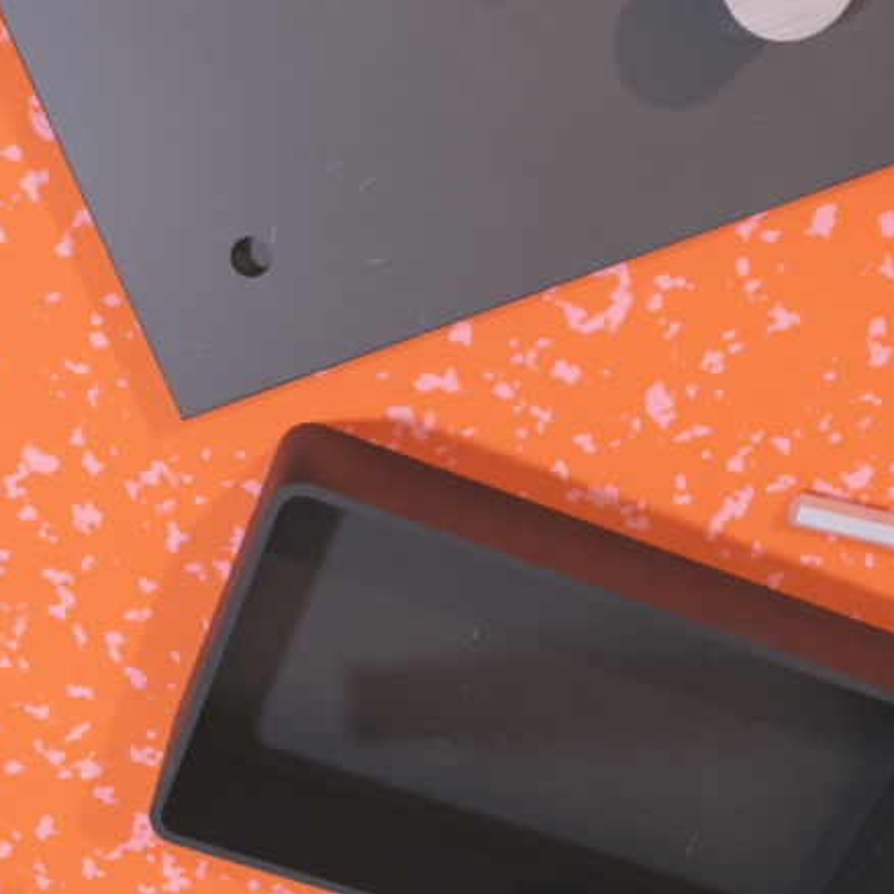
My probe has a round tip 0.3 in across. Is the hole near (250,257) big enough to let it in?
no
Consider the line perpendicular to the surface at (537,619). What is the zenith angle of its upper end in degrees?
0°
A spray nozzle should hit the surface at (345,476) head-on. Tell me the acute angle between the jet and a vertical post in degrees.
90°
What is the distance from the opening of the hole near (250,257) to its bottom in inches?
0.2 in
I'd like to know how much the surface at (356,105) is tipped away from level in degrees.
0°
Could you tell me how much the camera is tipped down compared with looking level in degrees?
71°
